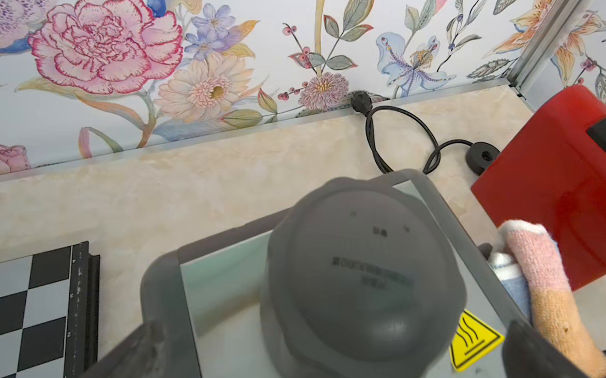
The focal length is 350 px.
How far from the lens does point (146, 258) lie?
0.451m

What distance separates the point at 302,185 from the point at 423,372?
1.351 ft

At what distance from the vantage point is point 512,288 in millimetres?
189

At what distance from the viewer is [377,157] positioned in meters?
0.516

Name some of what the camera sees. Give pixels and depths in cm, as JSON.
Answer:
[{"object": "round grey cap", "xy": [359, 299], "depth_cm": 11.3}]

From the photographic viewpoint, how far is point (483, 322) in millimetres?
164

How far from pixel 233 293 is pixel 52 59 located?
15.47 inches

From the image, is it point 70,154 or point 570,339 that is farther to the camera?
point 70,154

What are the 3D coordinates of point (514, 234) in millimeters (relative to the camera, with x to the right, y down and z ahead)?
(124, 25, 197)

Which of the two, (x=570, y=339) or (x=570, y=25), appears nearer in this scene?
(x=570, y=339)

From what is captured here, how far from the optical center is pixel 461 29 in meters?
0.569

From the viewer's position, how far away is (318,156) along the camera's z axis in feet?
1.805

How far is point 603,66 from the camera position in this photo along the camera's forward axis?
56.9 centimetres

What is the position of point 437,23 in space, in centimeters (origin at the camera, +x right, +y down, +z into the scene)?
(22.7, -26.1, 54.1)

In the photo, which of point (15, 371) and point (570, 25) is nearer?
point (15, 371)

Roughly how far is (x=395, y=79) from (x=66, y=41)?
0.488 meters

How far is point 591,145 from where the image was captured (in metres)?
0.359

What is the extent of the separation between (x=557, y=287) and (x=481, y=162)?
41.0 centimetres
